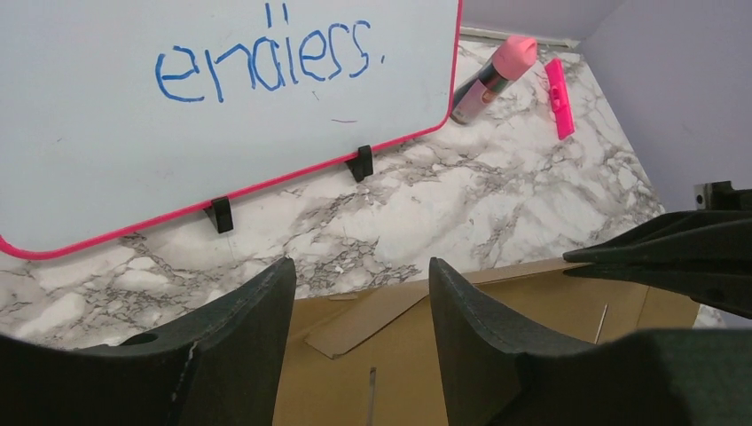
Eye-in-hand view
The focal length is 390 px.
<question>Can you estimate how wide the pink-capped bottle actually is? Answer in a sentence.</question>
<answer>The pink-capped bottle has a width of 3.6 cm.</answer>
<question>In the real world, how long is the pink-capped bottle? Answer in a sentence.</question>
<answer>The real-world length of the pink-capped bottle comes to approximately 13.3 cm.</answer>
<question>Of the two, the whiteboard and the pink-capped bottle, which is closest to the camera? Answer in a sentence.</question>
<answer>Comparing the whiteboard and the pink-capped bottle, the smaller distance from the camera belongs to the whiteboard.</answer>
